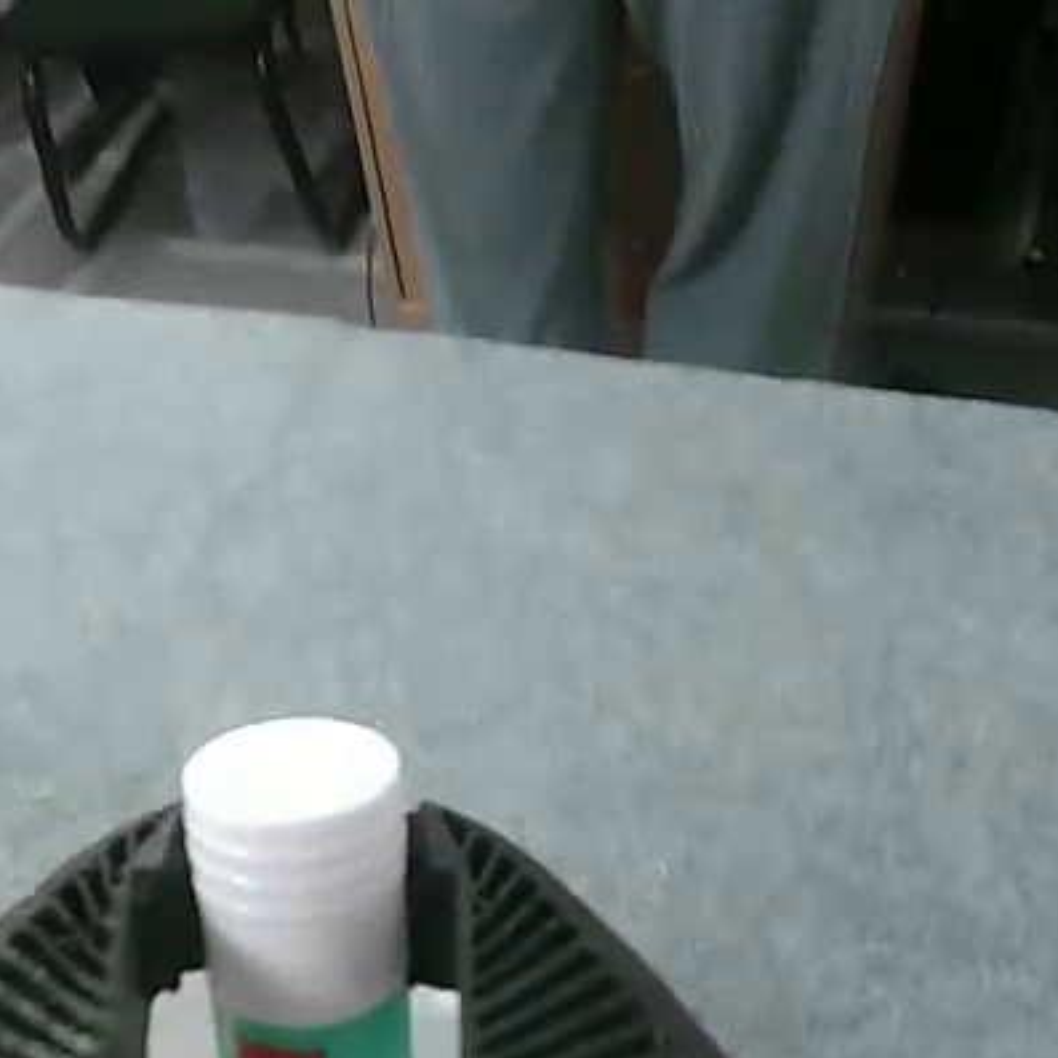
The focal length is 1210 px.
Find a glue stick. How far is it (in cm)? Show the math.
Location: (297, 800)
Edges: (216, 1003), (405, 997)
Span in pixels = √((405 − 216)² + (1003 − 997)²) = 189 px
Actual span ≈ 1.9 cm
Depth = focal length × actual span ÷ span in pixels = 1210 × 1.9 ÷ 189 = 12.2 cm
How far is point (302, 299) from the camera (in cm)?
165.6
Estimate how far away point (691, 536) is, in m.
0.476
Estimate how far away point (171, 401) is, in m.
0.583
